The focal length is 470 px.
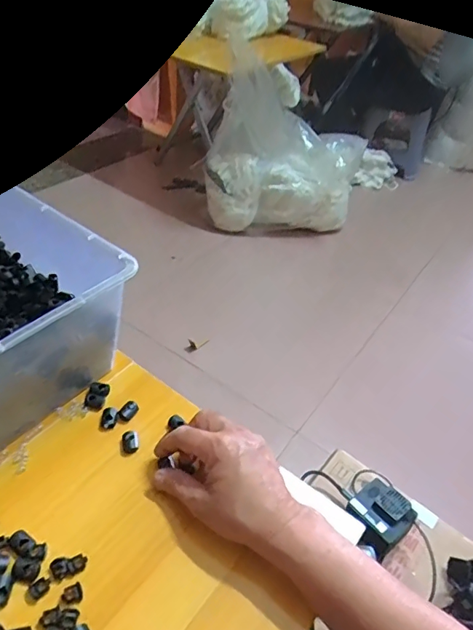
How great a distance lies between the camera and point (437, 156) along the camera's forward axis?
2.16m

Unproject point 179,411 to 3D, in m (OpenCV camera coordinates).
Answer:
(-0.060, 0.101, 0.499)

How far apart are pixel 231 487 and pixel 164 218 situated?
1305 mm

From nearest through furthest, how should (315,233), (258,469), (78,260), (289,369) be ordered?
(258,469), (78,260), (289,369), (315,233)

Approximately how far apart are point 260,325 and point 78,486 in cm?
103.2

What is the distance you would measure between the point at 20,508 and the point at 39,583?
6.9 cm

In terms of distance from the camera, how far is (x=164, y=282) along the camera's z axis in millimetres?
1442

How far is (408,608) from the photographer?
1.127ft

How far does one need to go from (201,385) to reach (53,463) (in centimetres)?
78.9

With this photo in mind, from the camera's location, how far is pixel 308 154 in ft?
5.16

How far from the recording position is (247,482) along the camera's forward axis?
0.38 metres

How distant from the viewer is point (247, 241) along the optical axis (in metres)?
1.44

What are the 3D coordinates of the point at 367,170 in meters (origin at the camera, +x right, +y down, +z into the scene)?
(0.552, -0.610, 2.006)

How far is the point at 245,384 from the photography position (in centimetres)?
140.8

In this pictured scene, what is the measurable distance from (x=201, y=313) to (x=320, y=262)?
40.2 cm

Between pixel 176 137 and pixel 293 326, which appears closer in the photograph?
pixel 293 326

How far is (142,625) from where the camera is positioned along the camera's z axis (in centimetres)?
35.9

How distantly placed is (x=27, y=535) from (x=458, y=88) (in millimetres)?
2222

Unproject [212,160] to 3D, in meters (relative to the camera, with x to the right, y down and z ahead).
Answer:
(-0.081, -0.512, 1.573)

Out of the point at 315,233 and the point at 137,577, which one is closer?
the point at 137,577

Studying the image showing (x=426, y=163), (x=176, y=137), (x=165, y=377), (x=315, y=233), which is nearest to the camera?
(x=165, y=377)

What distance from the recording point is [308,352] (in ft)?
4.97

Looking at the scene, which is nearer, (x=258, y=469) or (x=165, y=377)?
(x=258, y=469)
